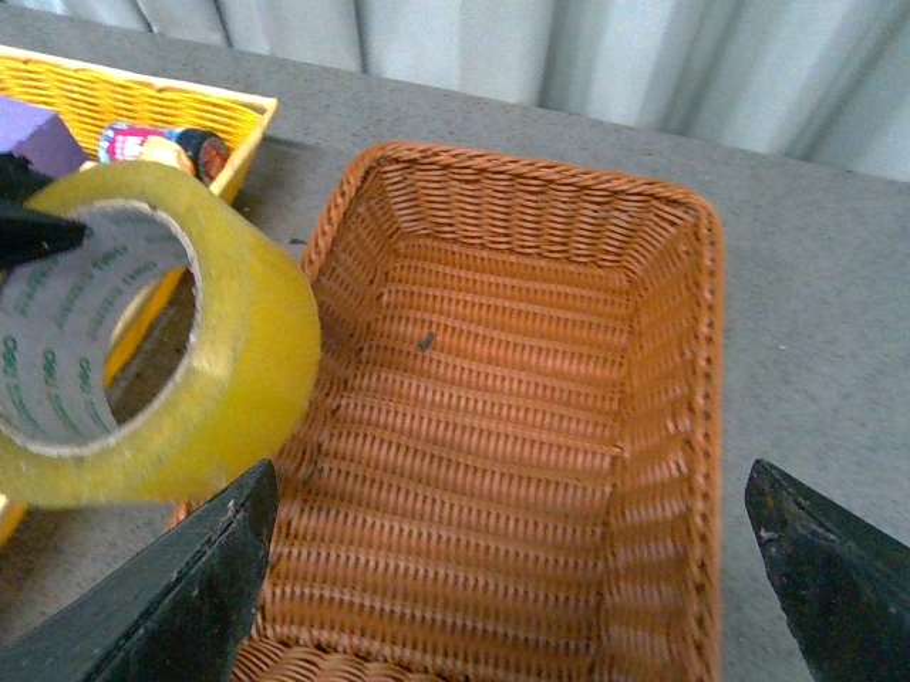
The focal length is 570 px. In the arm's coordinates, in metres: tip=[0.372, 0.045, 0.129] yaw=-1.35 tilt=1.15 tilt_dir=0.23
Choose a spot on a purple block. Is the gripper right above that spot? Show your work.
Purple block: at (33, 131)
Going straight down, the gripper lands at: (474, 650)
Gap right in the image ≈ -0.303 m
Gap up in the image ≈ 0.301 m
Image right, in the arm's axes = (cos(yaw), sin(yaw)) = (cos(-1.35), sin(-1.35)) = (0.219, -0.976)
Image up, in the arm's axes = (-sin(yaw), cos(yaw)) = (0.976, 0.219)
Move = gap right · image right + gap up · image up = -0.303 · (0.219, -0.976) + 0.301 · (0.976, 0.219) = (0.227, 0.362) m
New position = tip + move = (0.372, 0.045) + (0.227, 0.362) = (0.599, 0.407) m
Length of the move = √(0.227² + 0.362²) = 0.427 m
Lined up (within 0.02 m)? 0.427 ≥ 0.02, so no
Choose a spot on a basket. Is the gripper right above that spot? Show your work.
Basket: at (501, 462)
Going straight down, the gripper lands at: (474, 650)
Gap right in the image ≈ 0.015 m
Gap up in the image ≈ 0.096 m
Image right, in the arm's axes = (cos(yaw), sin(yaw)) = (cos(-1.35), sin(-1.35)) = (0.219, -0.976)
Image up, in the arm's axes = (-sin(yaw), cos(yaw)) = (0.976, 0.219)
Move = gap right · image right + gap up · image up = 0.015 · (0.219, -0.976) + 0.096 · (0.976, 0.219) = (0.097, 0.006) m
New position = tip + move = (0.372, 0.045) + (0.097, 0.006) = (0.469, 0.051) m
Length of the move = √(0.097² + 0.006²) = 0.097 m
Lined up (within 0.02 m)? 0.097 ≥ 0.02, so no
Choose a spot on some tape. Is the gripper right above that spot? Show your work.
Tape: at (235, 397)
Going straight down, the gripper lands at: (474, 650)
Gap right in the image ≈ -0.073 m
Gap up in the image ≈ 0.044 m
Image right, in the arm's axes = (cos(yaw), sin(yaw)) = (cos(-1.35), sin(-1.35)) = (0.219, -0.976)
Image up, in the arm's axes = (-sin(yaw), cos(yaw)) = (0.976, 0.219)
Move = gap right · image right + gap up · image up = -0.073 · (0.219, -0.976) + 0.044 · (0.976, 0.219) = (0.027, 0.081) m
New position = tip + move = (0.372, 0.045) + (0.027, 0.081) = (0.399, 0.126) m
Length of the move = √(0.027² + 0.081²) = 0.085 m
Lined up (within 0.02 m)? 0.085 ≥ 0.02, so no
